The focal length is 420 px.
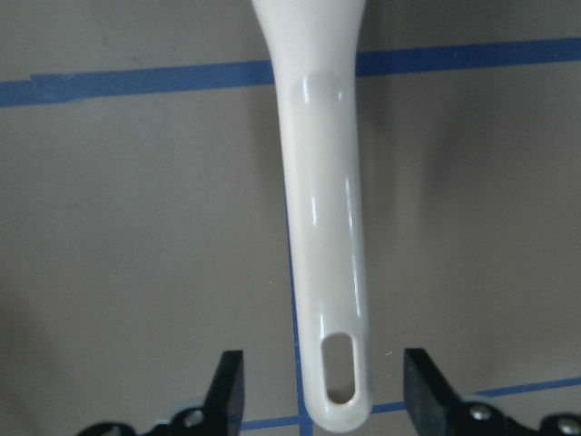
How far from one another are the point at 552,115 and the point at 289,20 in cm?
15.4

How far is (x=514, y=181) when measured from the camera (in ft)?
0.723

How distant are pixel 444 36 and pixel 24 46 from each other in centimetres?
16.9

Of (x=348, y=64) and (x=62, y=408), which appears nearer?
(x=348, y=64)

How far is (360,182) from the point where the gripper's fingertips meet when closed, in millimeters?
94

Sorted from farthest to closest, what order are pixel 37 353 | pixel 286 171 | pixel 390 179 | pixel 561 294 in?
pixel 561 294 > pixel 37 353 > pixel 390 179 > pixel 286 171

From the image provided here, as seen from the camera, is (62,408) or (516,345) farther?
(516,345)

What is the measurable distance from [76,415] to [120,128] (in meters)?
0.204

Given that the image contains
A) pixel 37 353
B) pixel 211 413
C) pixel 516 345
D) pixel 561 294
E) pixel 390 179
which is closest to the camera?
pixel 211 413

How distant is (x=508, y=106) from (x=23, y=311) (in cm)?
27.0

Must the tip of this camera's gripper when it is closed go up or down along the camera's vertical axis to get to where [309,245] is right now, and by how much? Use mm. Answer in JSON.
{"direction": "up", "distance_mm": 49}

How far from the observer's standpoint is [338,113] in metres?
0.125

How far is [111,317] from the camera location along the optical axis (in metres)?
0.236

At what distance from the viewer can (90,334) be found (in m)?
0.241

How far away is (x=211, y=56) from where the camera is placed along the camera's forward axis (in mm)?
171

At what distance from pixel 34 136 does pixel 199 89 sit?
0.241ft

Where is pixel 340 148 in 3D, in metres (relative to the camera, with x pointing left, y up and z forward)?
(-0.015, 0.021, 0.128)

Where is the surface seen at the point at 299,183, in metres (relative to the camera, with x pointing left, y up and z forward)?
(-0.002, 0.011, 0.133)

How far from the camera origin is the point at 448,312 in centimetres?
26.6

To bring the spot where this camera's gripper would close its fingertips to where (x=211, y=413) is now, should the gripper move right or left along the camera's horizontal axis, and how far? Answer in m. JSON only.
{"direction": "left", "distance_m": 0.033}

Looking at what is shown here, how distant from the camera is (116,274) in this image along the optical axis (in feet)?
0.728

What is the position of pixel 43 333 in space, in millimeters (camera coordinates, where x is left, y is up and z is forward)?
(140, -65, 237)

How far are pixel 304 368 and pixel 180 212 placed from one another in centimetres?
9.8

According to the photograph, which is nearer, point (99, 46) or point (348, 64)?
point (348, 64)

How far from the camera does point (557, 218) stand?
237 millimetres

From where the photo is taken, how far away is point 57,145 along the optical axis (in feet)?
0.600

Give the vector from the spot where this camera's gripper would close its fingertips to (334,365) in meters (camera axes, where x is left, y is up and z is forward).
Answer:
(-0.016, -0.038, 0.115)
